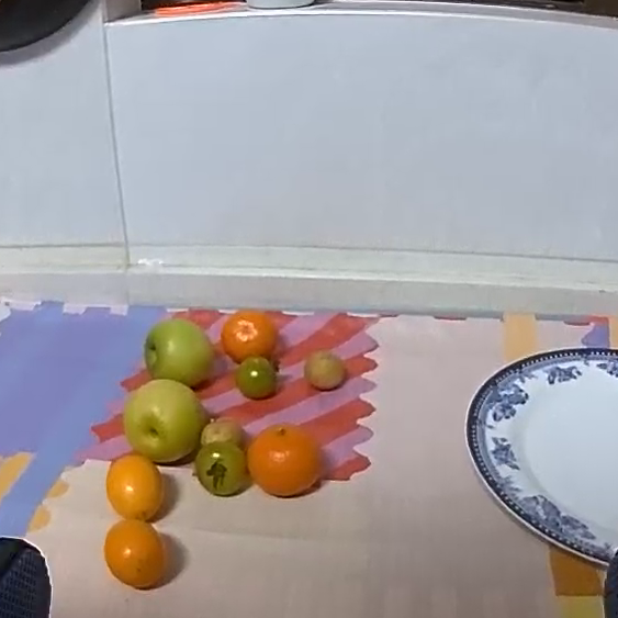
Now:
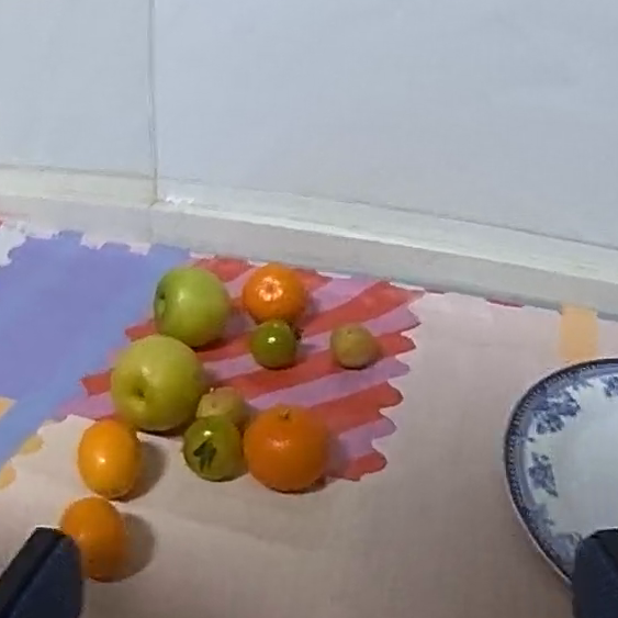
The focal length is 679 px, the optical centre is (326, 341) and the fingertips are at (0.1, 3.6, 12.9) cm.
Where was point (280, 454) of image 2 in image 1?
[281, 464]
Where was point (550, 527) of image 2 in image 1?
[517, 493]
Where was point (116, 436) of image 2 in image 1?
[140, 468]
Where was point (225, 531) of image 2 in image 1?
[243, 536]
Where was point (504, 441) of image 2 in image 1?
[467, 431]
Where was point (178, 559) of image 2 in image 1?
[207, 563]
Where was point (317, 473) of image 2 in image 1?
[314, 478]
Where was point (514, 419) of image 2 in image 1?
[472, 412]
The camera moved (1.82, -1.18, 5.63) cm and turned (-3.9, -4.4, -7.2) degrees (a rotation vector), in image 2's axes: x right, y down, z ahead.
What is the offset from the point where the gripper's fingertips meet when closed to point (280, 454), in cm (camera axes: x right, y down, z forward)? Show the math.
Same point in image 1: (281, 464)
Lens distortion: small
With the camera's turn undone = (281, 464) rotated by (3.9, 4.4, 7.2) degrees = (321, 413)
Disparity in x = 321 - 280 = 41 px
Pixels from centre = 321 - 326 = -5 px
Depth = (focal length × move right - pixels from centre × move ahead) / disparity = (679 × 1.82 - (-5) × 5.63) / 41 = (1235.78 - (-28.15)) / 41 = 1263.93 / 41 = 30.8 cm
Right of the camera = (x - centre x) × depth / focal length = (280 - 326) × 30.8 / 679 = -2.1 cm
Down from the camera = (y - centre y) × depth / focal length = (454 - 341) × 30.8 / 679 = 5.1 cm
Offset = (right, down, depth) - fingertips = (-2.1, 5.1, 30.8) - (0.1, 3.6, 12.9) = (-2.2, 1.5, 17.9) cm
Would closing now pinch that exact spot? no
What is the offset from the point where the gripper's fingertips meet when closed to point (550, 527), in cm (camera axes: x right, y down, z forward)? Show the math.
Same point in image 1: (517, 493)
Lens distortion: noticeable, but triangulation still works here
With the camera's turn undone = (517, 493) rotated by (3.9, 4.4, 7.2) degrees = (553, 474)
Disparity in y = 474 - 527 = -53 px
Pixels from centre = 474 - 341 = 133 px
Depth = (focal length × move down - pixels from centre × move ahead) / disparity = (679 × (-1.18) - 133 × 5.63) / (-53) = (-801.22 - 748.79) / (-53) = -1550.01 / (-53) = 29.2 cm
Right of the camera ≈ 10.3 cm
Down from the camera ≈ 8.5 cm
Offset = (right, down, depth) - fingertips = (10.3, 8.5, 29.2) - (0.1, 3.6, 12.9) = (10.2, 4.9, 16.3) cm
Would closing now pinch that exact spot? no
